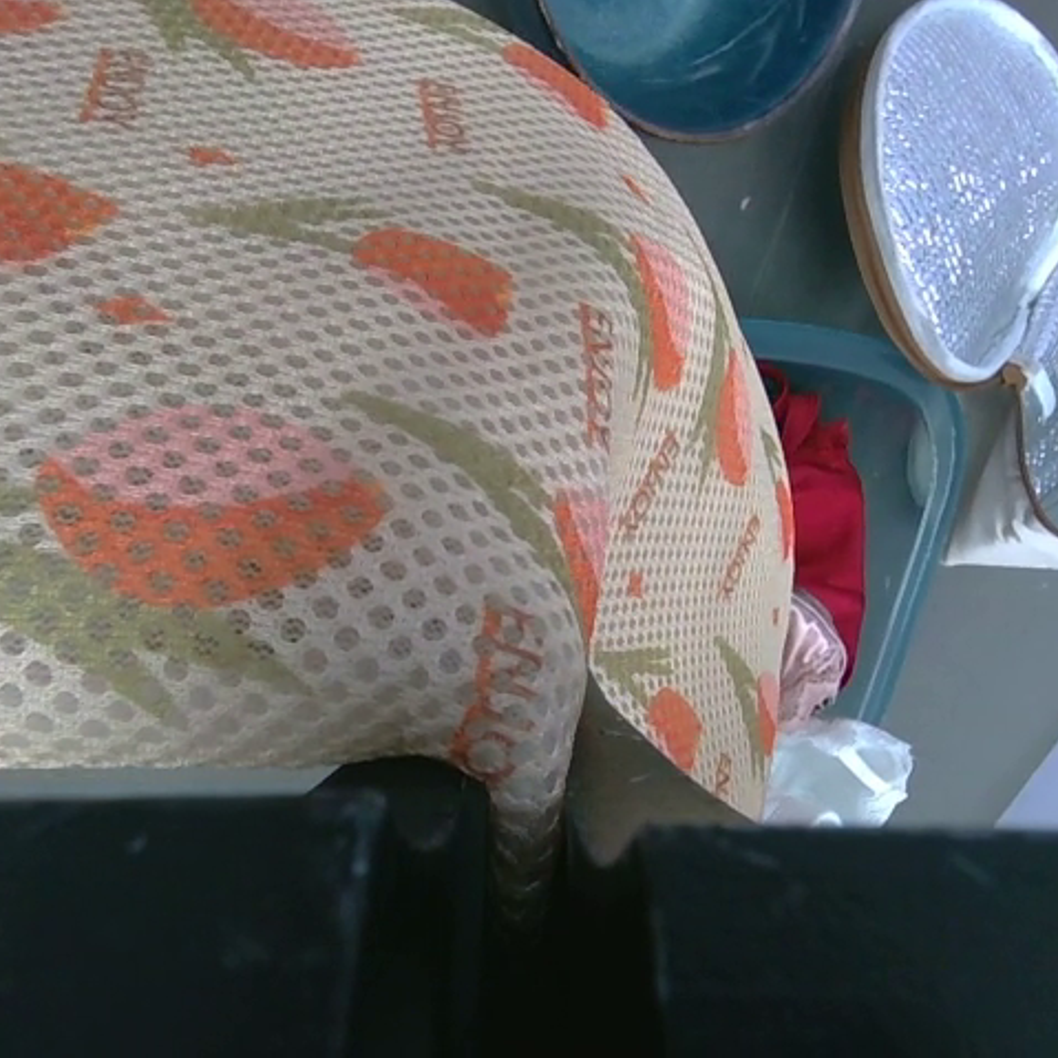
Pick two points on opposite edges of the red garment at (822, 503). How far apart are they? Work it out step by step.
Physical span ≈ 14.4 cm
Opposite edges: (805, 394), (850, 676)
Span in pixels = sqrt((850 - 805)^2 + (676 - 394)^2) = 286 px
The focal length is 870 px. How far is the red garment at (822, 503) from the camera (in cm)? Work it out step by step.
Distance from the camera = focal length * physical span / span in pixels = 870 * 14.4 / 286 = 43.8 cm
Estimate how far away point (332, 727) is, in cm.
8.1
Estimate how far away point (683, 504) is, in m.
0.175
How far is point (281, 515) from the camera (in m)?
0.084
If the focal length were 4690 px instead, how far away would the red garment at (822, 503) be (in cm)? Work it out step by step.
Distance from the camera = focal length * physical span / span in pixels = 4690 * 14.4 / 286 = 236.1 cm
